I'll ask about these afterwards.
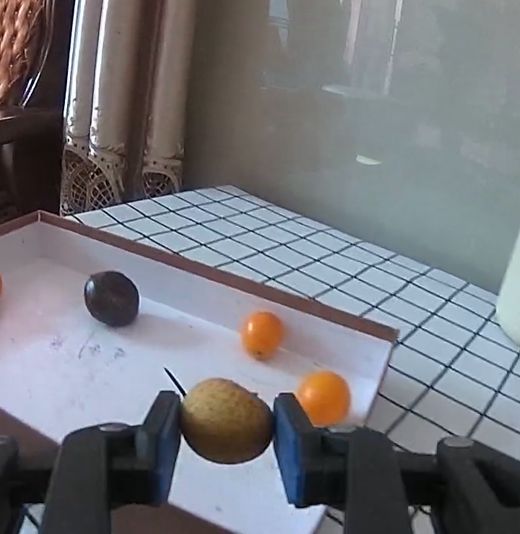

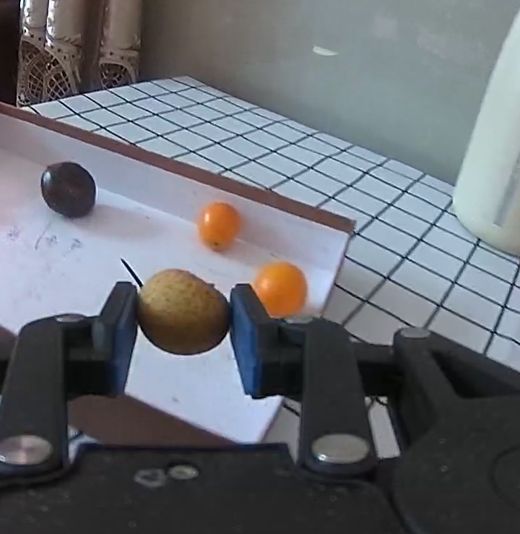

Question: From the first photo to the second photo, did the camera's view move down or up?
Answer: Down.

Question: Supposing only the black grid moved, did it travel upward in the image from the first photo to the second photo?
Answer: Yes.

